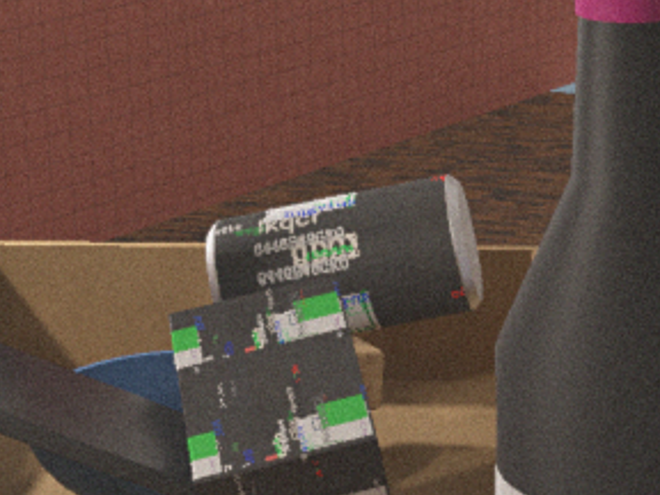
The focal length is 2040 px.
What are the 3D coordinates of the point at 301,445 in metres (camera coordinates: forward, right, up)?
(0.746, -0.010, -0.072)

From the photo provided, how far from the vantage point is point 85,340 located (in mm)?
1090

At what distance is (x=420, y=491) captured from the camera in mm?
939

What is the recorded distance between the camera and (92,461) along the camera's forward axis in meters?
0.797

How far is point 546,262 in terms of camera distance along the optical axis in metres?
0.571

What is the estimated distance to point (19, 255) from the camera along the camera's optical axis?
42.55 inches

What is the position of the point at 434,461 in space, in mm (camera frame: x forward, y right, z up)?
(971, 50, -101)

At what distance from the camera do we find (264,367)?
777 mm

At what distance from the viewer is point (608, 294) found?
55.6 cm

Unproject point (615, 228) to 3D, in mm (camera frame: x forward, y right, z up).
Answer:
(557, 78, 5)

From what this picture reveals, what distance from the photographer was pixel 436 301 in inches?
37.62

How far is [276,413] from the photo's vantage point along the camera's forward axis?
0.759m
